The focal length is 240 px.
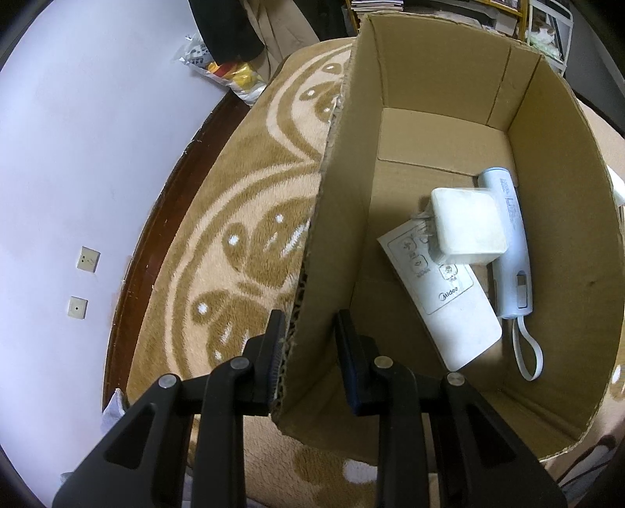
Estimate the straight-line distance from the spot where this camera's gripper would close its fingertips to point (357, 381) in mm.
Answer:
62

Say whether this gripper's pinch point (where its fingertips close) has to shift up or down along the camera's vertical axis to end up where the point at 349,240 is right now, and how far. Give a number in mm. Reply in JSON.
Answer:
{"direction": "up", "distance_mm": 42}

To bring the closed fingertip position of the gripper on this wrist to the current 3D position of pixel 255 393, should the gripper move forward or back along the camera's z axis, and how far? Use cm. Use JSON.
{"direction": "back", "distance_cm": 6.4}

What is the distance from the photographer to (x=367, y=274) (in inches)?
6.55

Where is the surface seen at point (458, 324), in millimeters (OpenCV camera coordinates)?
(96, 44, 129)

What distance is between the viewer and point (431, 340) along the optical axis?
13.8cm

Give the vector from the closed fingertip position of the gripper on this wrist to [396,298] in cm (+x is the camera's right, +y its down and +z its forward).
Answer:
(6.0, -0.5, 2.6)

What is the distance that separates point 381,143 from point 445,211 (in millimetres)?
97

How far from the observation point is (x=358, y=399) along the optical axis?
0.06 m

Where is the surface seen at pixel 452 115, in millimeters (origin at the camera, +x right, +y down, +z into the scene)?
(138, -135, 173)

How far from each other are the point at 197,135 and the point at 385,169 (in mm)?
1027

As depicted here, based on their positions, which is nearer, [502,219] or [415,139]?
[502,219]

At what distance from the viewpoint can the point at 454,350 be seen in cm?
12.5

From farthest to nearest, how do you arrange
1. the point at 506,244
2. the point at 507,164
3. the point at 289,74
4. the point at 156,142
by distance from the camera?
1. the point at 156,142
2. the point at 289,74
3. the point at 507,164
4. the point at 506,244

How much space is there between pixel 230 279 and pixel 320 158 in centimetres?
14.9

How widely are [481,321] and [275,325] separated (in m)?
0.13

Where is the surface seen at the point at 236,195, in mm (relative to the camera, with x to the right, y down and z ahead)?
(-80, -66, 251)

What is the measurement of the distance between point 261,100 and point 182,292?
0.29m

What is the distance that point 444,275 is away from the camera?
0.14m

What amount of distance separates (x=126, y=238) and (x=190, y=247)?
2.640 ft

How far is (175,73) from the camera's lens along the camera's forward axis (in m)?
0.65

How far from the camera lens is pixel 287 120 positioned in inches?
10.45

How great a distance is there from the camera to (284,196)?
0.23 meters

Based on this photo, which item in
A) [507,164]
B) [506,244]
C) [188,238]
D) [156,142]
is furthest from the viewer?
[156,142]

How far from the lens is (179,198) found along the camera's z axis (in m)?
0.93

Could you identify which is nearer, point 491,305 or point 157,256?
point 491,305

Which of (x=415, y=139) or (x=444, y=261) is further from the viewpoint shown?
(x=415, y=139)
